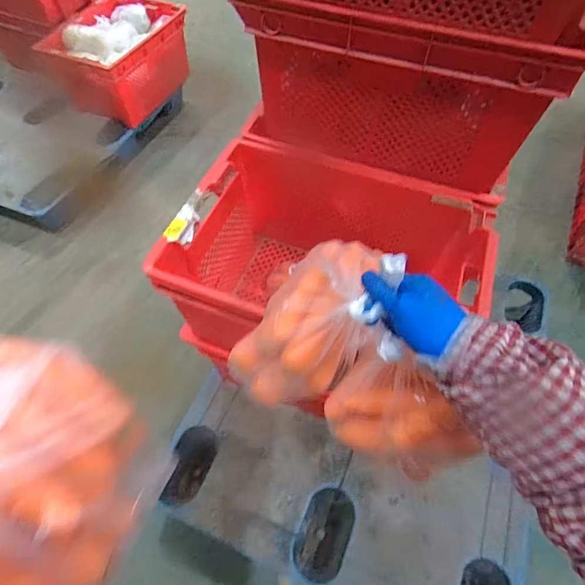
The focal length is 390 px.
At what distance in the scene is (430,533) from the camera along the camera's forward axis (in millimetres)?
951

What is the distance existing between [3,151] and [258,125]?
56.34 inches

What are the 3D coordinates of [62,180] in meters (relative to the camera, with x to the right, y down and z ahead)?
(-0.960, -0.470, 1.626)

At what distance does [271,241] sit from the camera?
1.083m

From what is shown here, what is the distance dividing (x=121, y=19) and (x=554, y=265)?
1903 mm

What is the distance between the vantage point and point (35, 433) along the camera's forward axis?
0.915 ft

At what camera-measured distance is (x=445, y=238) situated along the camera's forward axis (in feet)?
2.792

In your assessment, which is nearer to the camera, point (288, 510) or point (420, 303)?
point (420, 303)

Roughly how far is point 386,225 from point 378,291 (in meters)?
0.619

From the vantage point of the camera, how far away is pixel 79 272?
1.580 meters

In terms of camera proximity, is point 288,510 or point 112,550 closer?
point 288,510

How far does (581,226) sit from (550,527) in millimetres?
1286

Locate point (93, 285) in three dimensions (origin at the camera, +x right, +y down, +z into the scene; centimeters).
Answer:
(-78.8, -2.7, 153.9)

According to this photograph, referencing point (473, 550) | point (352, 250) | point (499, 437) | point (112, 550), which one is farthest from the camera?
point (112, 550)

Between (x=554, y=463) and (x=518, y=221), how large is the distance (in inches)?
61.08

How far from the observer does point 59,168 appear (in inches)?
63.48

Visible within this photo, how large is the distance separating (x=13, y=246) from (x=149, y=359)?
0.854 m

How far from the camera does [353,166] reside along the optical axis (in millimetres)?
842

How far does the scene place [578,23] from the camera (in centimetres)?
52.8

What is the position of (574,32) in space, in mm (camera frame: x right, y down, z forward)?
(386, -355, 532)

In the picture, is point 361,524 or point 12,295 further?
point 12,295

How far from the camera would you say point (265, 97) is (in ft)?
2.551

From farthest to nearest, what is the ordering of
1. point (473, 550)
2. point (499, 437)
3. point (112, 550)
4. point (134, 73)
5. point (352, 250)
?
point (134, 73) → point (112, 550) → point (473, 550) → point (352, 250) → point (499, 437)
